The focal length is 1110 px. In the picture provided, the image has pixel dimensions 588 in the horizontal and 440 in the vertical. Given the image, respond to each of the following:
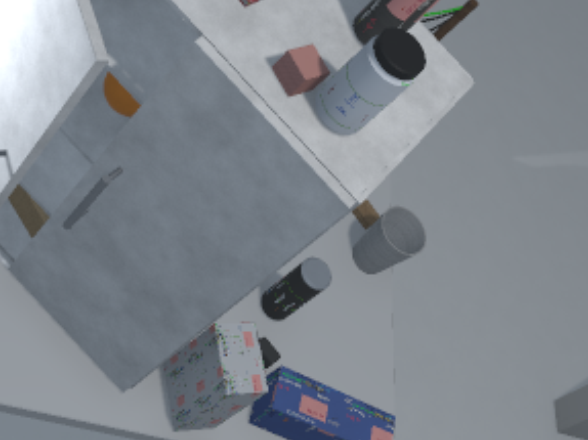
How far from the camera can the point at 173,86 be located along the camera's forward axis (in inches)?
46.56

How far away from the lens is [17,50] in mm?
1192

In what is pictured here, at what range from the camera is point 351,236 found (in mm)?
1922

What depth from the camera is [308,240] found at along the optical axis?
1.20 meters

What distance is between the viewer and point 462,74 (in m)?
1.33

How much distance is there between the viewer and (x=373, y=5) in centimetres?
122.3

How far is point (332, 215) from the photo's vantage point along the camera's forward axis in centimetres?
115.6

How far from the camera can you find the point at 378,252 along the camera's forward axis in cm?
184.0

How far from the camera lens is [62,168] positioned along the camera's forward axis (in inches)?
59.17

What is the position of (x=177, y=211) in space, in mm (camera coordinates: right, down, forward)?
(-135, -10, 1294)
